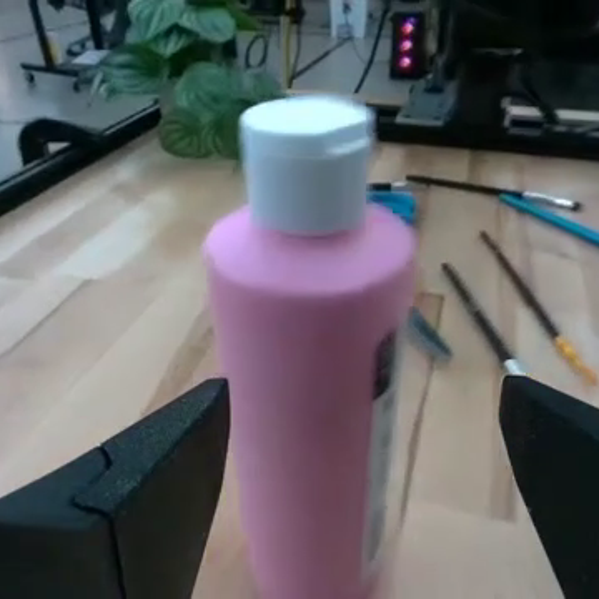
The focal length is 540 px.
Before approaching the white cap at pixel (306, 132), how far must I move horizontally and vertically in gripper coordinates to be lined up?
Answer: 12 millimetres to the left and 51 millimetres up.
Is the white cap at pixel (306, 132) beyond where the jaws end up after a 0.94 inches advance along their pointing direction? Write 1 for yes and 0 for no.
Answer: 0
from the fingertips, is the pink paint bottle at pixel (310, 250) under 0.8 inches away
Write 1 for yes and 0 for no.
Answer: 0
